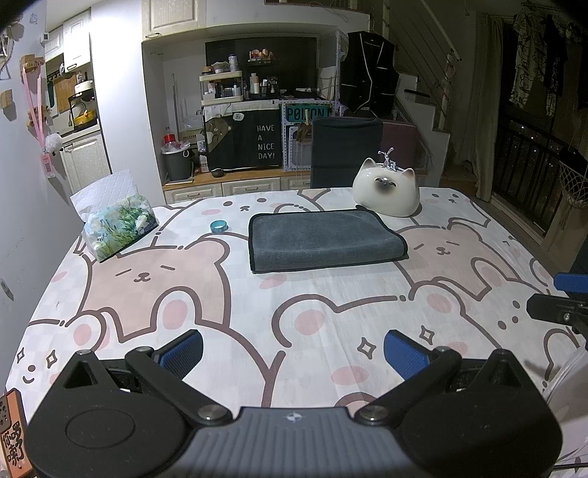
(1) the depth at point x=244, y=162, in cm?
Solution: 214.2cm
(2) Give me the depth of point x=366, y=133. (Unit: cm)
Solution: 124.1cm
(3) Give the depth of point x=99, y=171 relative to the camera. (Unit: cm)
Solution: 181.3cm
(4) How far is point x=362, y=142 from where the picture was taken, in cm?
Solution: 127.2cm
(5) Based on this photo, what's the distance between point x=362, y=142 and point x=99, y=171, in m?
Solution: 2.087m
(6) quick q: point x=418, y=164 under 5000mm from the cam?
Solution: yes
